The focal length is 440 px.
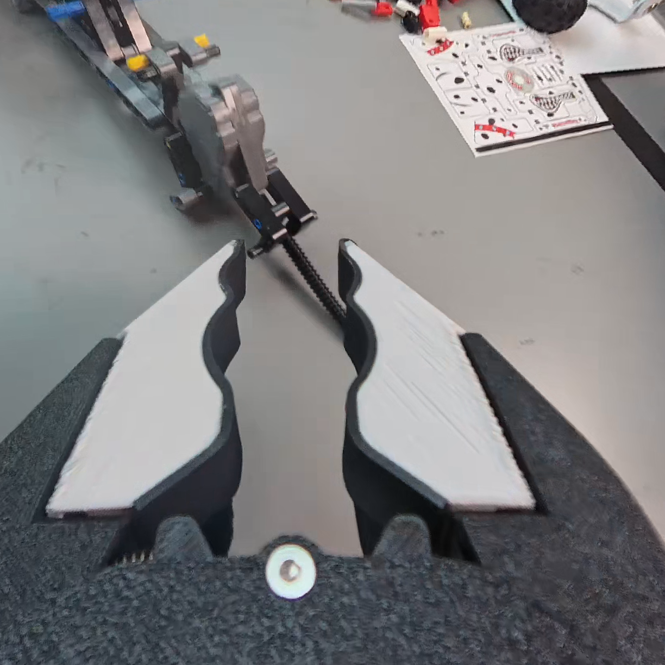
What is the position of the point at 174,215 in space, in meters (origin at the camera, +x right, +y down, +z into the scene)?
(-0.076, -0.057, 0.197)

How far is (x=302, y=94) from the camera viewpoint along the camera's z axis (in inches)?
9.63

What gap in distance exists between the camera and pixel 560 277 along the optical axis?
10.31 inches

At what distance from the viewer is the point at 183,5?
0.237 metres

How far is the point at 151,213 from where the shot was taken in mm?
193

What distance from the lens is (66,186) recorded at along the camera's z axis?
184 mm

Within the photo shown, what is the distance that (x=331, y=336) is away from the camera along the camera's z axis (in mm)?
205

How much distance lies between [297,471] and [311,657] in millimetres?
136

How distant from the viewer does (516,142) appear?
0.288m

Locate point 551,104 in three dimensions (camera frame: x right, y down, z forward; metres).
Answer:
(0.153, -0.165, 0.311)

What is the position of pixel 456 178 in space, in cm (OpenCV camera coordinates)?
(7.2, -9.5, 26.1)

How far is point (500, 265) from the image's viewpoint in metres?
0.251

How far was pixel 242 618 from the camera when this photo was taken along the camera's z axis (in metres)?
0.051
